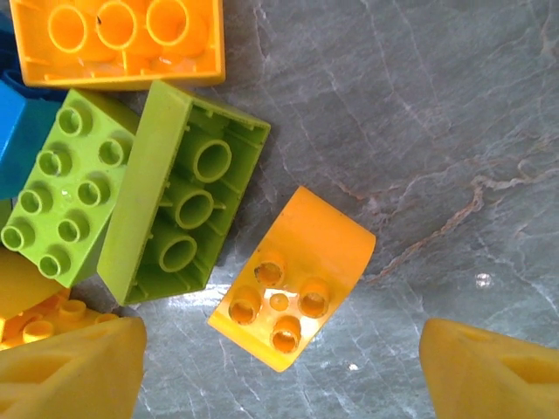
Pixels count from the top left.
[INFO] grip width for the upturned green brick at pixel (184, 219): 3.5 centimeters
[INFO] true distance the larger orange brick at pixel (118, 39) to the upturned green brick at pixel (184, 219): 5.6 centimeters
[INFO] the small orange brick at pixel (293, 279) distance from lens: 10.6 centimeters
